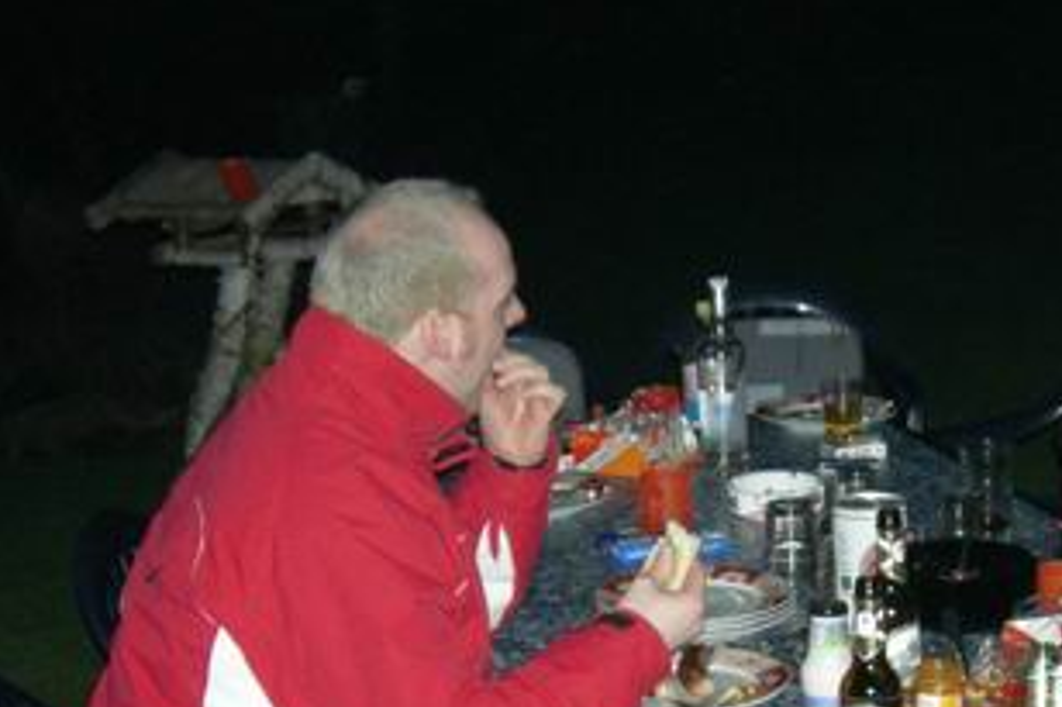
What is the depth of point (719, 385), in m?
3.518
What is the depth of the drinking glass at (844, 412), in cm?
371.4
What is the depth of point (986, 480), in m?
3.185
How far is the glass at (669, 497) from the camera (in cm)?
327.3
